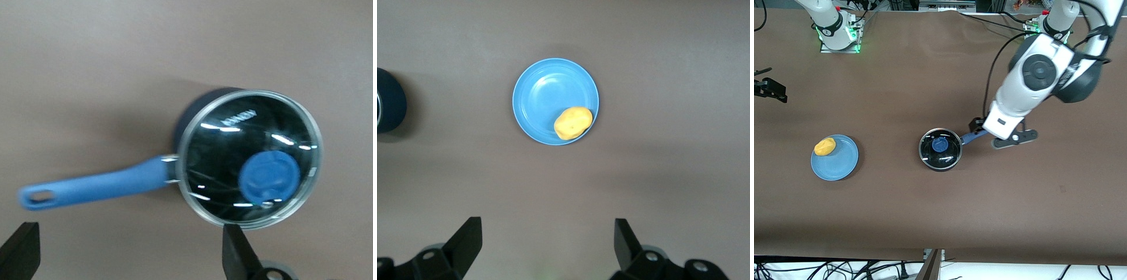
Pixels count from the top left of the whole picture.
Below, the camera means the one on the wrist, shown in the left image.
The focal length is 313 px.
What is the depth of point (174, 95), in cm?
42.9
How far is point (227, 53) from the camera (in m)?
0.424
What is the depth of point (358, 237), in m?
0.497
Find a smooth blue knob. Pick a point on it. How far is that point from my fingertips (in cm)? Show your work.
Where the fingertips would meet: pixel (132, 229), depth ~ 16.4 cm
Smooth blue knob: pixel (268, 175), depth ~ 32.4 cm
Forward = object depth - fingertip depth = 32.4 - 16.4 = 16.0 cm
Right of the fingertips ~ 13.1 cm
Down from the fingertips ~ 0.5 cm
Total distance = sqrt(forward**2 + right**2 + down**2) = sqrt(16.0**2 + 13.1**2 + 0.5**2) = 20.7 cm
